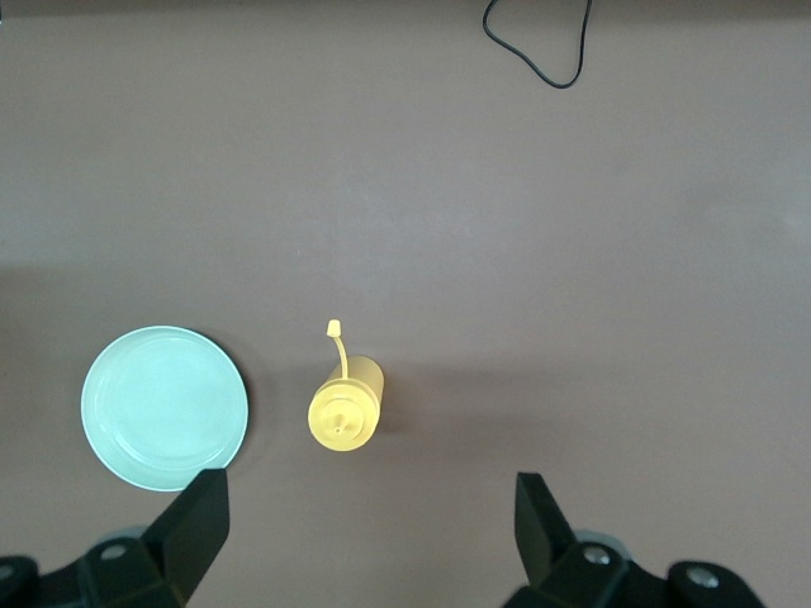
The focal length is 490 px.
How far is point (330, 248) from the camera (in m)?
0.591
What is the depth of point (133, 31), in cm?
58.2
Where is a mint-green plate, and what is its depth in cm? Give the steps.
Position in the image: (165, 398)
Edge pixels: (92, 444), (236, 367)
Size in pixels = sqrt((236 - 92)^2 + (444 - 367)^2) = 163 px
Actual size: about 19.5 cm
Depth = focal length * actual size / size in pixels = 490 * 19.5 / 163 = 58.6 cm
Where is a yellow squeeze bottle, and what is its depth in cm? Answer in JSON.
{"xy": [345, 408], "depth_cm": 42.7}
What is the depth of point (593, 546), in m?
0.109
